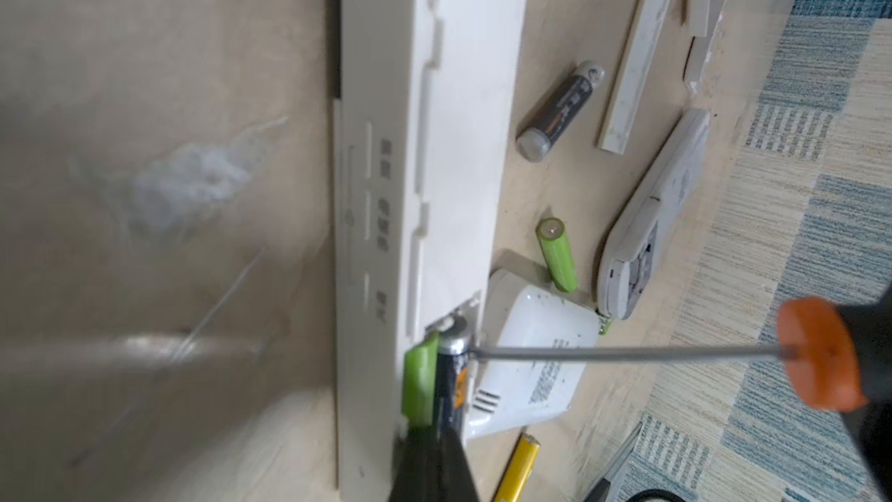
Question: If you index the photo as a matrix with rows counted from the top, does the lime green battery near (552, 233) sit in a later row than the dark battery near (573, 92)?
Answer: Yes

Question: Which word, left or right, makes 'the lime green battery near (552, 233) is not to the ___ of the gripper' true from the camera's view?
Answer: Left

